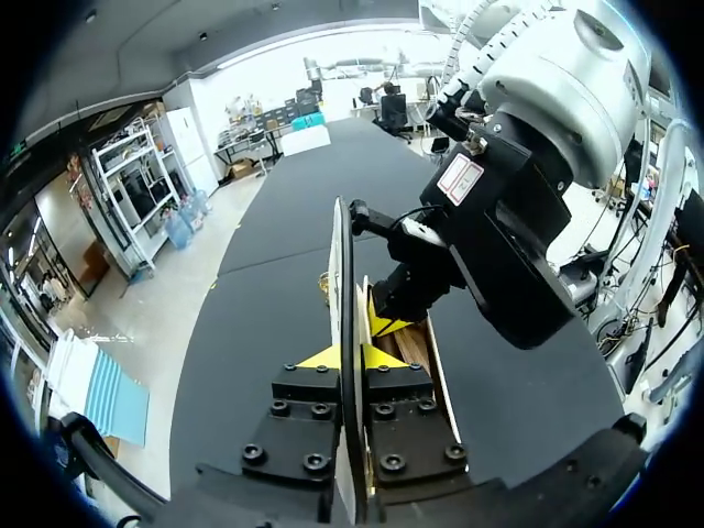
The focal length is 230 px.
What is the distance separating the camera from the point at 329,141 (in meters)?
1.343

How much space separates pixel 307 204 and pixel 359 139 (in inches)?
33.96

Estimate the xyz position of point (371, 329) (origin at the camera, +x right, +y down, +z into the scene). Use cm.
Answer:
(1.6, 5.8, 19.2)

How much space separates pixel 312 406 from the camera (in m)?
0.071

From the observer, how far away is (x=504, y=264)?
81mm

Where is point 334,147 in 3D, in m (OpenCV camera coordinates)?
(-0.097, -0.651, 1.219)

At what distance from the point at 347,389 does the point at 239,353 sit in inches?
12.93

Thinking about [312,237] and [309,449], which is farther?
[312,237]

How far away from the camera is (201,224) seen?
9.466ft

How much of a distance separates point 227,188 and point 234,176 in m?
0.606

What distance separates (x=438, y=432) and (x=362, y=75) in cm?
268.1

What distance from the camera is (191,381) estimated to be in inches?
11.59

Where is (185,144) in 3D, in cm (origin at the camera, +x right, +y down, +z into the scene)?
(-305.2, -214.8, 305.0)

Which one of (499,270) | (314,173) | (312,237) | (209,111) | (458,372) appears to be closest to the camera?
(499,270)

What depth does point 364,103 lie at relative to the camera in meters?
4.110

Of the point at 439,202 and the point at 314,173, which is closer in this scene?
the point at 439,202

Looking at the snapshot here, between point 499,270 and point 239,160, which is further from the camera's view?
point 239,160

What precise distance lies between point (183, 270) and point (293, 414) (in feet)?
8.949

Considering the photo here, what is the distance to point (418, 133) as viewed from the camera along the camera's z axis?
4415 millimetres

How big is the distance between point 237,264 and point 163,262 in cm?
290.2

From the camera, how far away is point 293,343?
333 millimetres

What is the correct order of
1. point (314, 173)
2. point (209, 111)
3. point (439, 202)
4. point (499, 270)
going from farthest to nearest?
1. point (209, 111)
2. point (314, 173)
3. point (439, 202)
4. point (499, 270)

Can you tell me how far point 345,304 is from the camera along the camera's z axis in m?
0.093
